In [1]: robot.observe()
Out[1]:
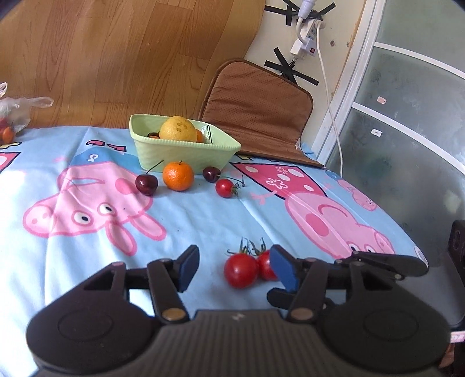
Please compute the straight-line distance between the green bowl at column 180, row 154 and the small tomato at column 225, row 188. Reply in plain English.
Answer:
The small tomato at column 225, row 188 lies at a distance from the green bowl at column 180, row 154 of about 7.8 centimeters.
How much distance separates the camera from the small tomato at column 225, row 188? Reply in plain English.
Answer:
From the lens, the small tomato at column 225, row 188 is about 28.5 centimeters away.
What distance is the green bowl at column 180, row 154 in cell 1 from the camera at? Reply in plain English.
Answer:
The distance from the camera to the green bowl at column 180, row 154 in cell 1 is 28.7 centimeters.
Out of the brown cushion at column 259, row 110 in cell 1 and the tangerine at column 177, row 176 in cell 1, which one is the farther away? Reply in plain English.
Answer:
Of the two, the brown cushion at column 259, row 110 in cell 1 and the tangerine at column 177, row 176 in cell 1, the farther is the brown cushion.
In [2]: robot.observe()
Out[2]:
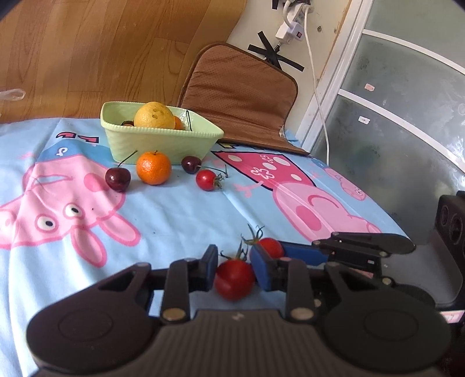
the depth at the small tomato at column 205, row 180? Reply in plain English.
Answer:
The camera is separated from the small tomato at column 205, row 180 by 25.0 centimeters.
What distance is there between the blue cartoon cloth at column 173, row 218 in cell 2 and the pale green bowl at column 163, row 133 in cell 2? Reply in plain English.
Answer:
Going straight from the blue cartoon cloth at column 173, row 218 in cell 2 to the pale green bowl at column 163, row 133 in cell 2 covers 10.3 centimeters.
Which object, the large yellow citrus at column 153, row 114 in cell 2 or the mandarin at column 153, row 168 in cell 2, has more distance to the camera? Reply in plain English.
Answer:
Between the large yellow citrus at column 153, row 114 in cell 2 and the mandarin at column 153, row 168 in cell 2, the greater distance from the camera belongs to the large yellow citrus.
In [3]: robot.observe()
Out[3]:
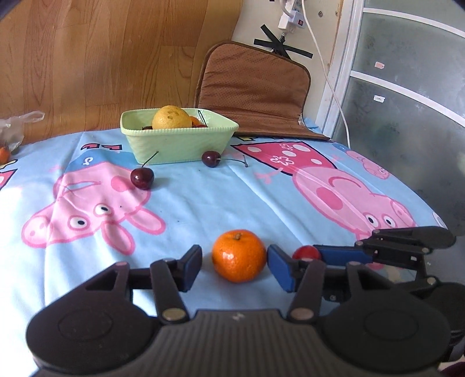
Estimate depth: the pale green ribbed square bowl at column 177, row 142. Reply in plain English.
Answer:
The pale green ribbed square bowl at column 177, row 142 lies at roughly 27.0 centimeters from the camera.
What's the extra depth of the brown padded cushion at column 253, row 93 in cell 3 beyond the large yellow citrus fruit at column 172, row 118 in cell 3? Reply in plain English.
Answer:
The difference in camera distance, the brown padded cushion at column 253, row 93 in cell 3 minus the large yellow citrus fruit at column 172, row 118 in cell 3, is 25.1 centimeters.
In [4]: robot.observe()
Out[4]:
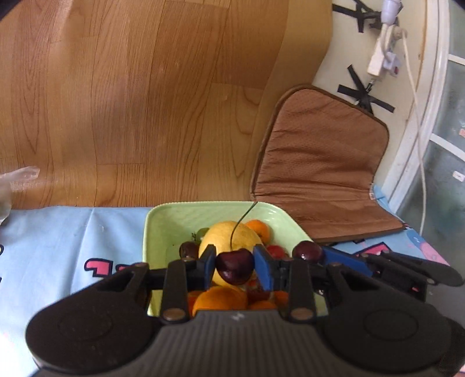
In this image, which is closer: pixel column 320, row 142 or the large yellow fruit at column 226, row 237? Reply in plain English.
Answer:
Between pixel column 320, row 142 and the large yellow fruit at column 226, row 237, the one more in the foreground is the large yellow fruit at column 226, row 237.
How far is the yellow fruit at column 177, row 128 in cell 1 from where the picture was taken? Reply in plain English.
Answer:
The yellow fruit at column 177, row 128 in cell 1 sits 32.8 centimeters from the camera.
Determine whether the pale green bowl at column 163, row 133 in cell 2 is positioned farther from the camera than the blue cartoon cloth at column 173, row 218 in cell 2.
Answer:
Yes
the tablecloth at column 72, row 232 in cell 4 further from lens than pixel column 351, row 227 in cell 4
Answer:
No
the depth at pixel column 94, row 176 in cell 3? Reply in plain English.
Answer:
Relative to the camera, pixel column 94, row 176 in cell 3 sits at a depth of 23.4 centimeters.
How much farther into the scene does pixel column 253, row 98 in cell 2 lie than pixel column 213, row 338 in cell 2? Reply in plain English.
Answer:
The additional distance from the camera to pixel column 253, row 98 in cell 2, beyond pixel column 213, row 338 in cell 2, is 53.1 centimeters.
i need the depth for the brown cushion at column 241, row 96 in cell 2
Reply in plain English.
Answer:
Looking through the camera, the brown cushion at column 241, row 96 in cell 2 is about 55.5 centimeters away.
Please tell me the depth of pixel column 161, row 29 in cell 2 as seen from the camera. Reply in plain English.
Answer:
Looking through the camera, pixel column 161, row 29 in cell 2 is about 33.8 centimeters away.
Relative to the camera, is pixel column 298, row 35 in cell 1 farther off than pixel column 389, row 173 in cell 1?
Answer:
No
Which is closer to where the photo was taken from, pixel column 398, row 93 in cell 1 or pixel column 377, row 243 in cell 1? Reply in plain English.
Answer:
Comparing pixel column 398, row 93 in cell 1 with pixel column 377, row 243 in cell 1, the nearer to the camera is pixel column 377, row 243 in cell 1.
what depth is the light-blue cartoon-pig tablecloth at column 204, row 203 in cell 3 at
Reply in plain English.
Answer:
The distance between the lens and the light-blue cartoon-pig tablecloth at column 204, row 203 in cell 3 is 22.9 centimeters.
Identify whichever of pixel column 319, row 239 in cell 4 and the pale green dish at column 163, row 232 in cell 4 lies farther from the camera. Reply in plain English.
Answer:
Depth comparison of pixel column 319, row 239 in cell 4 and the pale green dish at column 163, row 232 in cell 4: the farther is pixel column 319, row 239 in cell 4.
